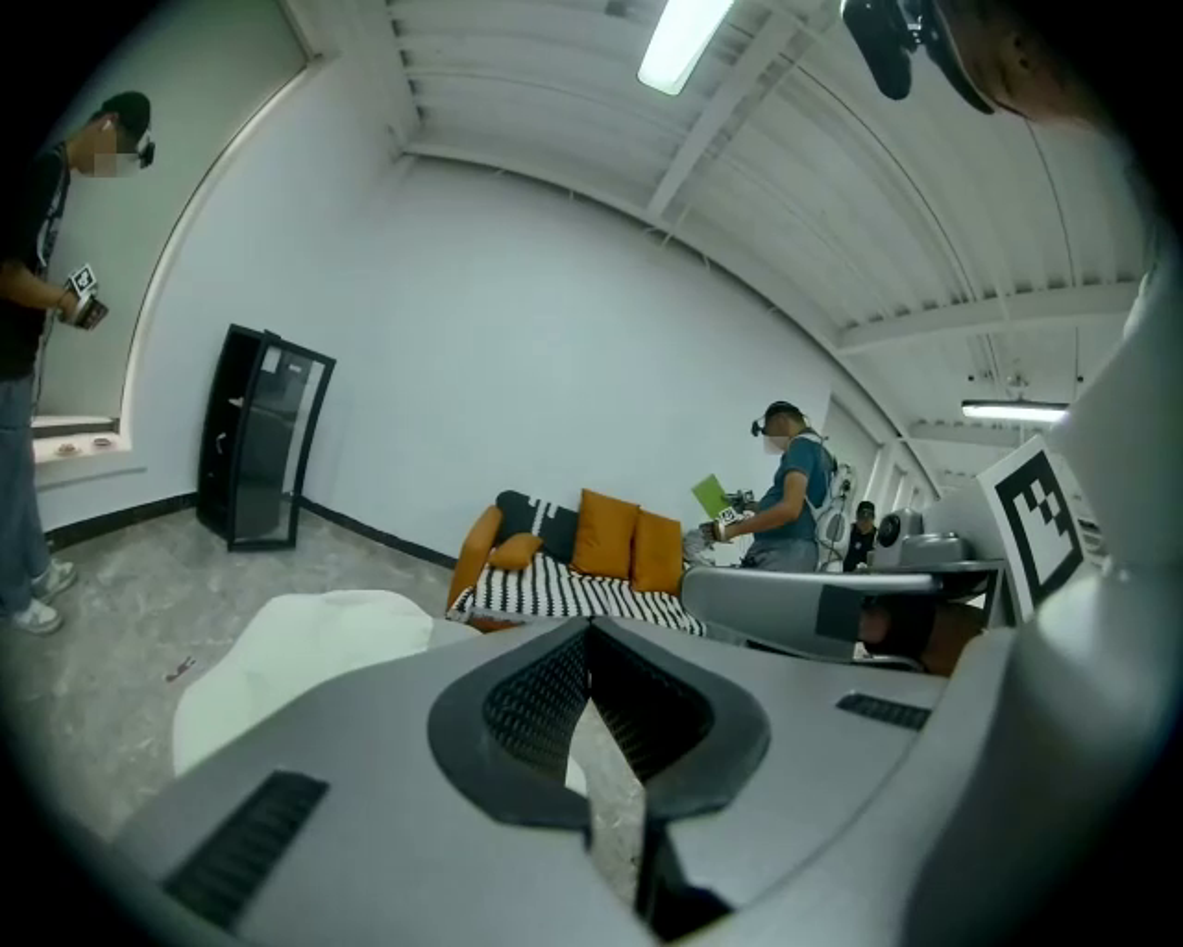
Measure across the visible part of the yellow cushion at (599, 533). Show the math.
Real size ≈ 32.0 cm
Endpoints: (578, 530), (630, 538)
Size in pixels = √((630 - 578)² + (538 - 530)²) = 53 px
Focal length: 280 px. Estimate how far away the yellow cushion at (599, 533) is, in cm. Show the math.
Depth = focal length · real size / size in pixels = 280 · 32.0 / 53 = 169.1 cm
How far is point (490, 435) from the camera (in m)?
1.625
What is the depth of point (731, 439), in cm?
191.4
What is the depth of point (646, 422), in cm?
178.7
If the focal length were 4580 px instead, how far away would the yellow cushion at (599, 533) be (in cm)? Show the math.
Depth = focal length · real size / size in pixels = 4580 · 32.0 / 53 = 2765.3 cm
